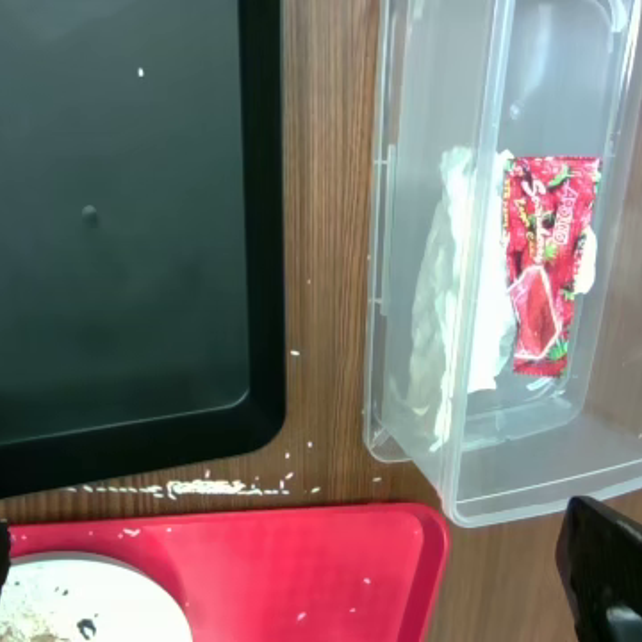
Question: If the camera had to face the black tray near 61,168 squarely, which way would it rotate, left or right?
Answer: left

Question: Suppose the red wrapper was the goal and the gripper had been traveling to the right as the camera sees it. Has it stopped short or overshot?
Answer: stopped short

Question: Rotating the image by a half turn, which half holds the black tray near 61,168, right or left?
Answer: right

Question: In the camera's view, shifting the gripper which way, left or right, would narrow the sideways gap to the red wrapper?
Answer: right

